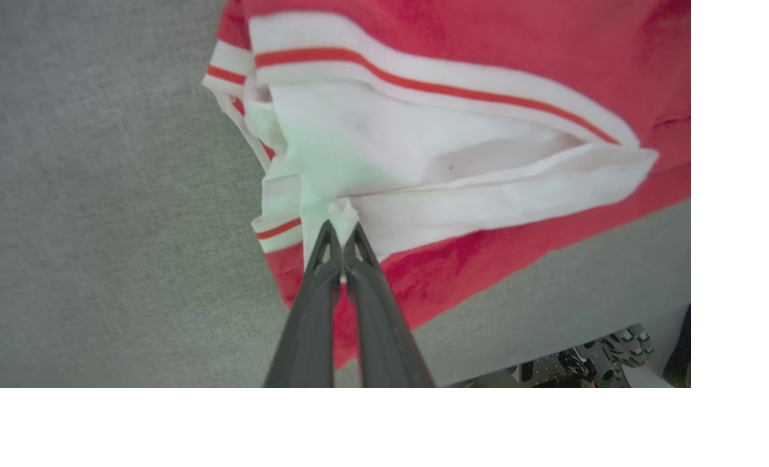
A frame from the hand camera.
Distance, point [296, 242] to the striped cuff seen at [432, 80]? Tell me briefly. Best guess: 0.087m.
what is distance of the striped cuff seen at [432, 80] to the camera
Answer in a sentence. That's 0.106m.
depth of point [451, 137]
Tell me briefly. 0.111m or so.
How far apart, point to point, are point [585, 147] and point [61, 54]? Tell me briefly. About 0.230m apart.
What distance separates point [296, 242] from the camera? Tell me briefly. Close to 0.113m.
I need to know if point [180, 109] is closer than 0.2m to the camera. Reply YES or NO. YES
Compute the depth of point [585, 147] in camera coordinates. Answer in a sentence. Its depth is about 0.118m.
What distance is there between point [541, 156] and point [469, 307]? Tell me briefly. approx 0.085m
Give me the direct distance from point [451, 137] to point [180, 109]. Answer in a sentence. They're about 0.113m apart.
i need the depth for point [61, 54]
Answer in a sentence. I'd say 0.102m.
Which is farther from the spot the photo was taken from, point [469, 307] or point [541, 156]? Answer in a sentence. That's point [469, 307].
